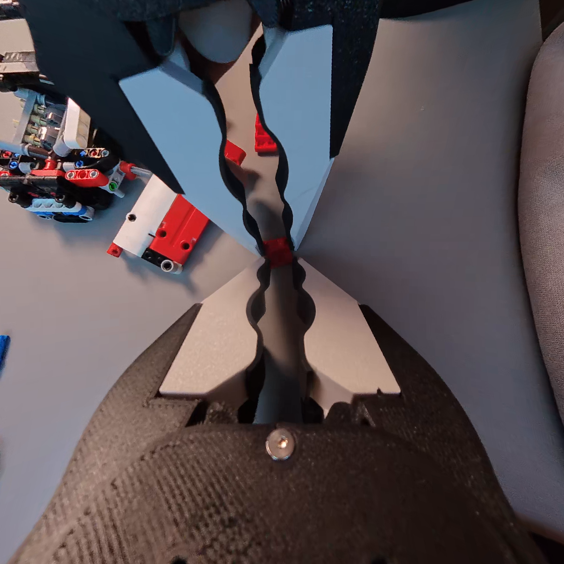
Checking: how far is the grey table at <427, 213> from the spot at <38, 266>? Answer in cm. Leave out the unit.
27.5
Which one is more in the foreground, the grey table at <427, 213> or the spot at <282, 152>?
spot at <282, 152>
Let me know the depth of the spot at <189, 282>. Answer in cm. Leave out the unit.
16.0
